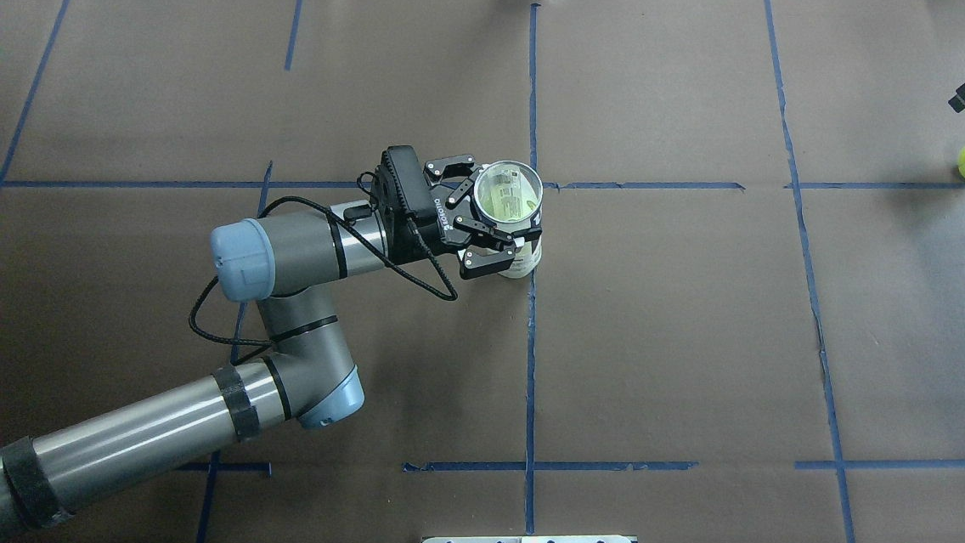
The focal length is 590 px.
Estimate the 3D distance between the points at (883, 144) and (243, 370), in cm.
94.7
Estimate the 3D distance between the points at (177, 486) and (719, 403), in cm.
69.5
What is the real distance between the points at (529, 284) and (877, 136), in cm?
59.6
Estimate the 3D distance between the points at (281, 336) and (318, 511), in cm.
24.5
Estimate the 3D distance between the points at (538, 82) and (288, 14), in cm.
44.6
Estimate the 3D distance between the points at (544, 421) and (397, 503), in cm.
20.9
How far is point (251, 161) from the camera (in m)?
0.905
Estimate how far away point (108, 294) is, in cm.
82.7
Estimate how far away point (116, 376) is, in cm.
79.0
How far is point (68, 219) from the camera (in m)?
0.865
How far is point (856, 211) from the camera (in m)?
0.888
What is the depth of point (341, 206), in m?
0.594
